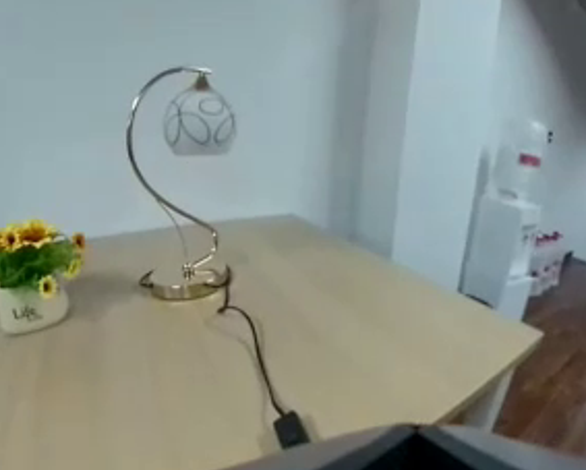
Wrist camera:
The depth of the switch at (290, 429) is 10 in.
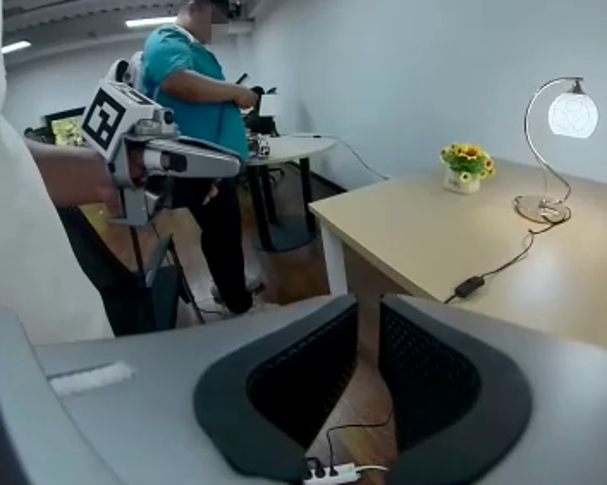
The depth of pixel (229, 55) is 163 in.
